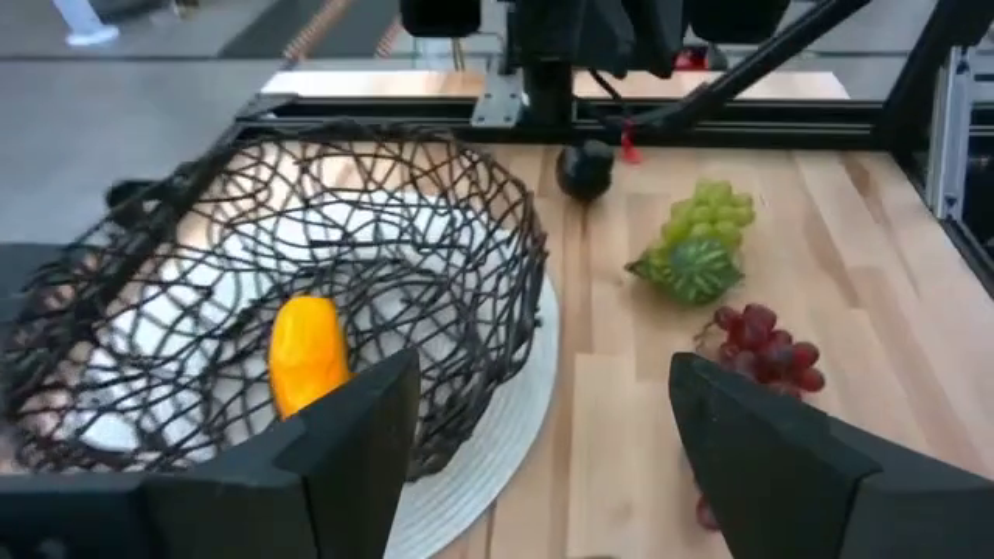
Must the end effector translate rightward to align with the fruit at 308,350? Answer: Nope
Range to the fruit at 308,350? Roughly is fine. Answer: Around 302 millimetres.
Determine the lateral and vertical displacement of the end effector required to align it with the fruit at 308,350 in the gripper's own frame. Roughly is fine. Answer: 127 millimetres left / 85 millimetres down.
